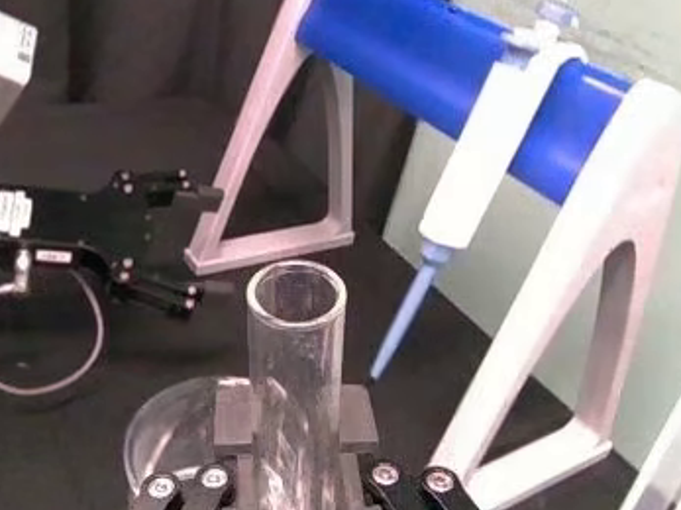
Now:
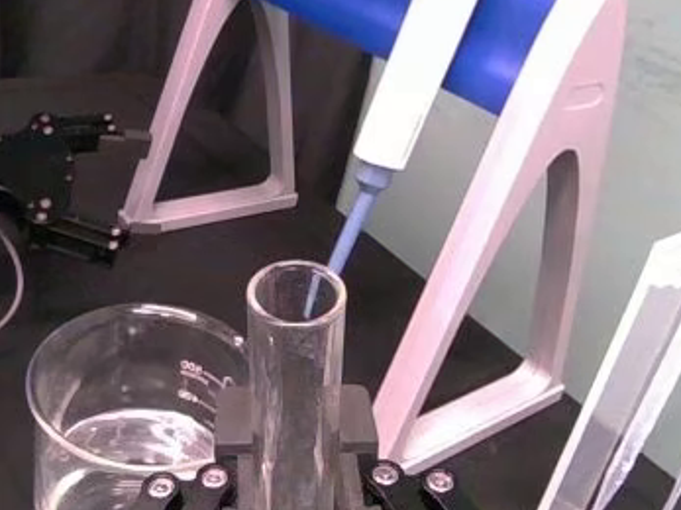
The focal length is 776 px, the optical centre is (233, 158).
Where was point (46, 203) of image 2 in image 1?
[128, 262]
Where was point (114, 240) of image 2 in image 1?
[191, 298]
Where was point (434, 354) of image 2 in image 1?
[490, 424]
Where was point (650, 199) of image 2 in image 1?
out of view
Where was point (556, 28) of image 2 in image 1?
[620, 132]
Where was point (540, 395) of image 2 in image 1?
[590, 452]
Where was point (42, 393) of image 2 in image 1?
[135, 462]
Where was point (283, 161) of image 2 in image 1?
[342, 201]
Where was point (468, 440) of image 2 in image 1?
[517, 496]
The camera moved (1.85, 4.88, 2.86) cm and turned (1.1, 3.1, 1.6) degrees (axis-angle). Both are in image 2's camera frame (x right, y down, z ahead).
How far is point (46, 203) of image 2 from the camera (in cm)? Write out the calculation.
Same point in image 1: (128, 262)
Lens distortion: small
Without the rotation = (128, 262) rotated by (-1.1, -3.1, -1.6) degrees = (88, 282)
Disparity in y = 282 − 203 = 79 px
Pixels from centre = 282 − 158 = 124 px
Depth = (focal length × move down − pixels from centre × move ahead) ÷ disparity = (776 × 4.88 − 124 × 2.86) ÷ 79 = (3786.88 − 354.64) ÷ 79 = 3432.24 ÷ 79 = 43.4 cm
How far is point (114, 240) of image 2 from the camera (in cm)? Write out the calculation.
Same point in image 1: (191, 298)
Lens distortion: small
Without the rotation = (191, 298) rotated by (-1.1, -3.1, -1.6) degrees = (153, 316)
Disparity in y = 316 − 240 = 76 px
Pixels from centre = 316 − 158 = 158 px
Depth = (focal length × move down − pixels from centre × move ahead) ÷ disparity = (776 × 4.88 − 158 × 2.86) ÷ 76 = (3786.88 − 451.88) ÷ 76 = 3335 ÷ 76 = 43.9 cm
